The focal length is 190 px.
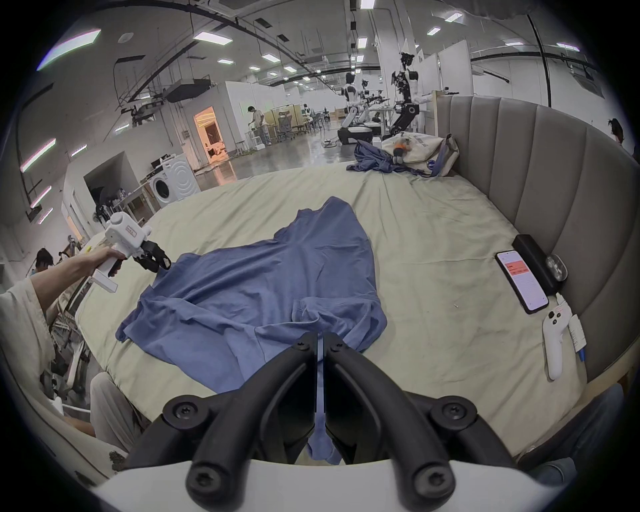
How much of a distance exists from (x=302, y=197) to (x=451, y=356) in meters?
0.613

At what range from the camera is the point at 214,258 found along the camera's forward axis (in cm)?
45.0

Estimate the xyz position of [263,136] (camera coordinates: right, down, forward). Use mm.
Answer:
(-1984, -4252, 5659)

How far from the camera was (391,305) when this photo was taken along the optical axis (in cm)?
28.3

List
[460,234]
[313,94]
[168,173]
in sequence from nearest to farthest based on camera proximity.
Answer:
[460,234] < [168,173] < [313,94]

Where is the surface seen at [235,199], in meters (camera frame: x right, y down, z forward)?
(-0.385, -0.259, 0.783)

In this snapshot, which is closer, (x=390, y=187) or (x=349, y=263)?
(x=349, y=263)

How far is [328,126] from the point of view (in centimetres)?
554.9

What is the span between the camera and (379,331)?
0.813 ft

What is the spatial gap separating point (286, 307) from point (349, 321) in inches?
4.27

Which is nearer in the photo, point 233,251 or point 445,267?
point 445,267

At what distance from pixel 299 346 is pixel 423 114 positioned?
4.596 m

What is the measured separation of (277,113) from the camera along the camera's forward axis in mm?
5334

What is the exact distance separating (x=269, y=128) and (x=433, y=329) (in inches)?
291.61

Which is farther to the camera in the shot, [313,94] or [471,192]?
[313,94]

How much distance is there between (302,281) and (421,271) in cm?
22.3

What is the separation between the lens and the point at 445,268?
1.016 ft

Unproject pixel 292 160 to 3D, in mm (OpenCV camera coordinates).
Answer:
(-530, -1835, 3300)

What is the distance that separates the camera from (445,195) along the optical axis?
500mm

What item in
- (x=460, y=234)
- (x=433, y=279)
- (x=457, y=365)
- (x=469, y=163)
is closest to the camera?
(x=457, y=365)

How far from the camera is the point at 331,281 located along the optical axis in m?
0.336

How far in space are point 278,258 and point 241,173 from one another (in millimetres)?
3709

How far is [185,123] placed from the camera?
4947mm
